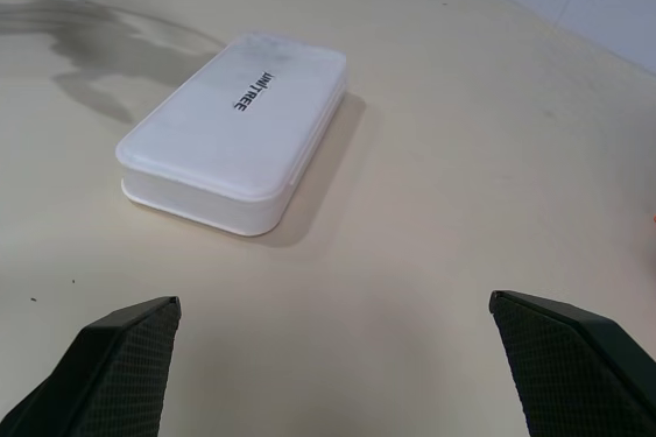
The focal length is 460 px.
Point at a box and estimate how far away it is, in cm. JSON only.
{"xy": [219, 157], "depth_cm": 20.1}
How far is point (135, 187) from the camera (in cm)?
20.7
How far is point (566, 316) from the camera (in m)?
0.076
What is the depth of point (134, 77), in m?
0.287
